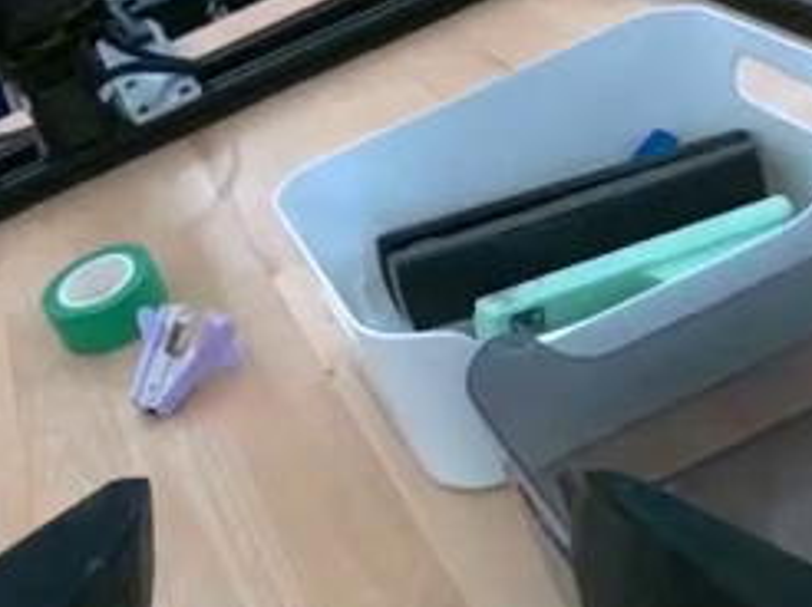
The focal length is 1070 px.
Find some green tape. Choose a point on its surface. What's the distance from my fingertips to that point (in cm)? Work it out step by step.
Where the fingertips would meet: pixel (363, 515), depth ≈ 10.9 cm
Green tape: pixel (110, 282), depth ≈ 54.1 cm
Ahead = object depth − fingertip depth = 54.1 − 10.9 = 43.2 cm
Right of the fingertips ≈ -8.5 cm
Down from the fingertips ≈ -4.4 cm
Total distance = √(ahead² + right² + down²) = √(43.2² + (-8.5)² + (-4.4)²) = 44.2 cm
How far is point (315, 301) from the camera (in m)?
0.510
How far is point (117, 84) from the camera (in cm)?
72.4
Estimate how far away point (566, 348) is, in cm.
32.1
